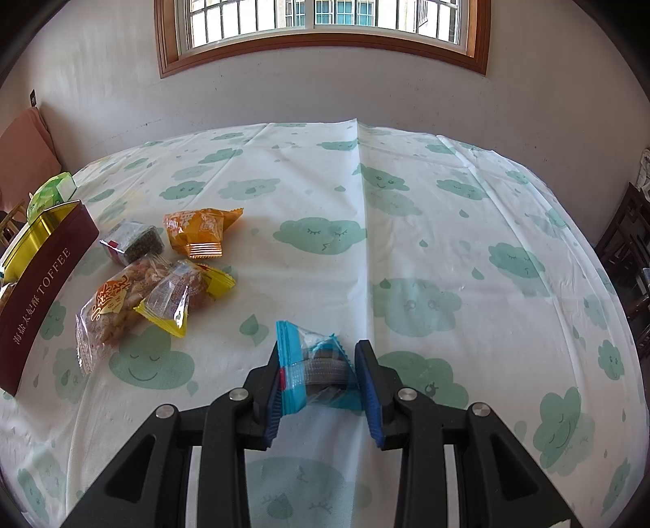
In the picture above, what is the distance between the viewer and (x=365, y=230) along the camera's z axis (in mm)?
190

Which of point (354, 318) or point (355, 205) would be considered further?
point (355, 205)

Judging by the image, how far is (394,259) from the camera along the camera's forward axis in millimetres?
175

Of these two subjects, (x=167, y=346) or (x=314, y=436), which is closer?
(x=314, y=436)

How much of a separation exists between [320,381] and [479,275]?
15.1 centimetres

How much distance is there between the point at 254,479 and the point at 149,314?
0.107m

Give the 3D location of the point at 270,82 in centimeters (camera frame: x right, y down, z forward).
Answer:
(-22.0, -87.2, 82.7)

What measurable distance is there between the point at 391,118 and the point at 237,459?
1182mm

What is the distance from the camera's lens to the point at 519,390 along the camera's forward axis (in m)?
0.106

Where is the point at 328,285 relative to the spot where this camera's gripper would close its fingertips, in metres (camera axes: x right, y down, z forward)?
(0.004, -0.033, 0.031)

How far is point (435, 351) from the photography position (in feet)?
0.421

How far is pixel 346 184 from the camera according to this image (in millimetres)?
245

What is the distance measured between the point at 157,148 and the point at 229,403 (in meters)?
0.586

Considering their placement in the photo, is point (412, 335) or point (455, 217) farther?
point (455, 217)

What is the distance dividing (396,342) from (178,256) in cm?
17.4

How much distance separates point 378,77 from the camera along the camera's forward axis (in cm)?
76.1

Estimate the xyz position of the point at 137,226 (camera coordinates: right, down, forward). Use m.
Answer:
(-0.154, -0.046, 0.167)

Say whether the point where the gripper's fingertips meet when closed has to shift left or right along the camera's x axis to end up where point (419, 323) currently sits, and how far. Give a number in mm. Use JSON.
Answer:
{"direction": "right", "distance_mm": 59}

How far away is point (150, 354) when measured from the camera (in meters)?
0.125

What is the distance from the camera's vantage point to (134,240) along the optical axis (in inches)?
6.08

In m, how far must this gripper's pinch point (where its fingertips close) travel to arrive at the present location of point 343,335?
0.015

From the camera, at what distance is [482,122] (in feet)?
2.596

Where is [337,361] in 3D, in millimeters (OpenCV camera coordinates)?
(7, 32, 96)

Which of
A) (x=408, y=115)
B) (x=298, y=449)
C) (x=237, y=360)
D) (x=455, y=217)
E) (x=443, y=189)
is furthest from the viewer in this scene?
(x=408, y=115)

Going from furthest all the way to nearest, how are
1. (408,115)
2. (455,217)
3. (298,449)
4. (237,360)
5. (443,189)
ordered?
1. (408,115)
2. (443,189)
3. (455,217)
4. (237,360)
5. (298,449)

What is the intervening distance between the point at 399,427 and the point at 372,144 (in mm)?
370

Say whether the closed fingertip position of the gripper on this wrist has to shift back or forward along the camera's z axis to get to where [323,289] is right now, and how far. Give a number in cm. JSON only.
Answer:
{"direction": "forward", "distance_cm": 2.8}
